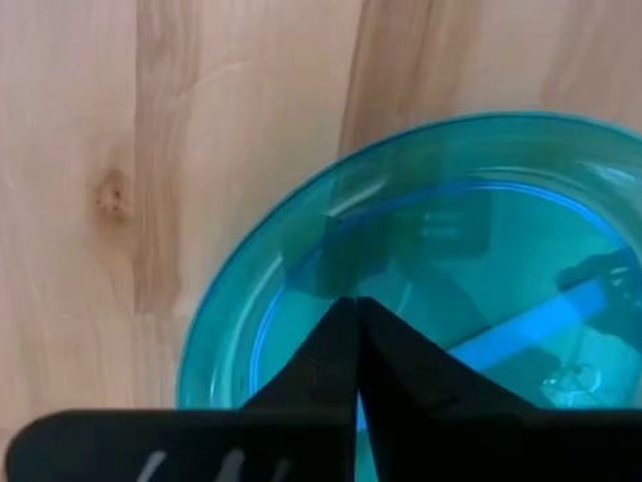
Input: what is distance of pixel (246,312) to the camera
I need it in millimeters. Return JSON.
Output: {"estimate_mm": 122}
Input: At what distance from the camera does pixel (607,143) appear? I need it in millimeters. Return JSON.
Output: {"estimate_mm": 113}
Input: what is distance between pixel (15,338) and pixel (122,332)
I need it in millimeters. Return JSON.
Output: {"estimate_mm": 28}
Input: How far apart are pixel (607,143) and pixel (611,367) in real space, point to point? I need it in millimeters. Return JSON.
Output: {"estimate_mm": 72}
